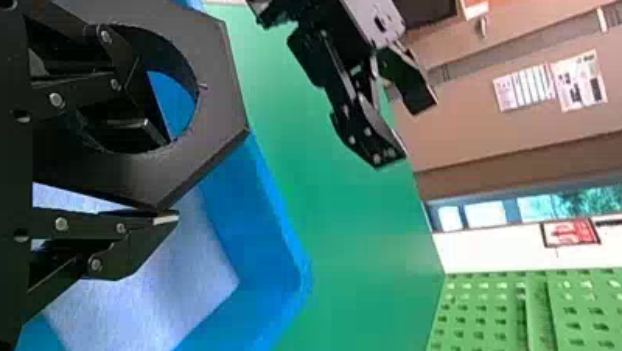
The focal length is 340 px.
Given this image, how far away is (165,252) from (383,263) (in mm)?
541

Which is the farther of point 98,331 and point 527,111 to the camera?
point 527,111

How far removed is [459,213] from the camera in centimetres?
417.0

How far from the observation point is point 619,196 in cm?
255.8

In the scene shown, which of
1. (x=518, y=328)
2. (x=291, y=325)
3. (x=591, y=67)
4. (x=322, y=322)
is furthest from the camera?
(x=591, y=67)

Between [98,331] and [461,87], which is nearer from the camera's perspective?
[98,331]

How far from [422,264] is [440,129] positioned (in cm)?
176.0

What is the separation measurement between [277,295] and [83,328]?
0.575 ft

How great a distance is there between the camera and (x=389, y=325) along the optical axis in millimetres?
735

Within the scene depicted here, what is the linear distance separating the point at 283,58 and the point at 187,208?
35.3cm

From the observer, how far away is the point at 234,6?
532 mm

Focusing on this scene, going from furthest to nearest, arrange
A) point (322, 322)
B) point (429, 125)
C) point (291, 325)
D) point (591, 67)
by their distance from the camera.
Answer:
point (429, 125)
point (591, 67)
point (322, 322)
point (291, 325)

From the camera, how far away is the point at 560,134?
212.1cm

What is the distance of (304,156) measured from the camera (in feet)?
1.958

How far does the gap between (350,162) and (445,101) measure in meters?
1.995

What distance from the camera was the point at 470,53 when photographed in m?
2.322

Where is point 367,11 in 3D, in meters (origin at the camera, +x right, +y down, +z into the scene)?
(0.045, -0.129, 0.262)

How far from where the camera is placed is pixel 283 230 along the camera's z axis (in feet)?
1.174

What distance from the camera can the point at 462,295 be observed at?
100.1 cm

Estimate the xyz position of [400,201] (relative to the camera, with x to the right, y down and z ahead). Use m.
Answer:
(0.247, 0.071, 0.928)

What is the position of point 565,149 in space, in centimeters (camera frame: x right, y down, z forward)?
(162.5, -16.5, 210.8)

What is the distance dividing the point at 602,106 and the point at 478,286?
1758mm

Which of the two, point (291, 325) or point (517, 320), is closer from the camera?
point (291, 325)
